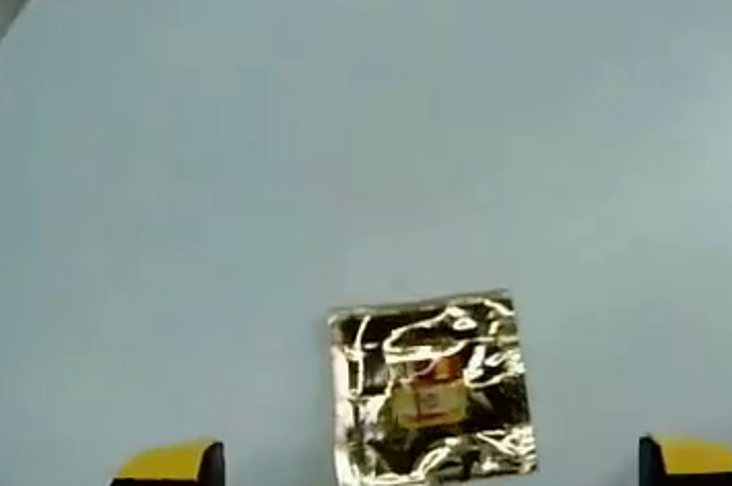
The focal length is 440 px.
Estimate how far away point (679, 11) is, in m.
0.23
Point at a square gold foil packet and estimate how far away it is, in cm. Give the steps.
Position in the image: (431, 410)
Edges: (334, 404), (525, 381)
Apparent size = √((525 − 334)² + (404 − 381)²) = 192 px
Physical size ≈ 6.3 cm
Depth = focal length × physical size / apparent size = 440 × 6.3 / 192 = 14.4 cm
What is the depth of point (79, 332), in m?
0.15
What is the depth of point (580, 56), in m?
0.20
